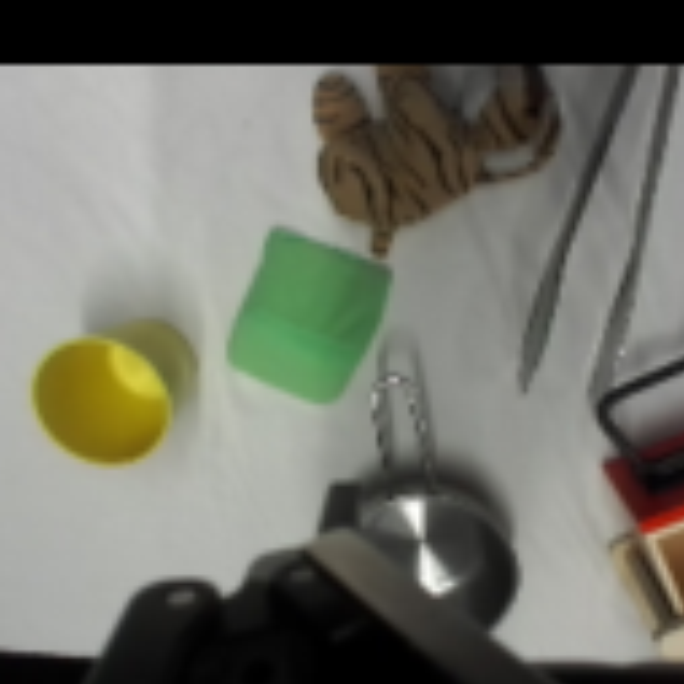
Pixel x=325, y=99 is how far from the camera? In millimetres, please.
398 millimeters
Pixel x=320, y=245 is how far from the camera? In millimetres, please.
430 millimeters
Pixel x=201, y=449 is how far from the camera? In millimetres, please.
483 millimeters
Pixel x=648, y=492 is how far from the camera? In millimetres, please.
411 millimeters
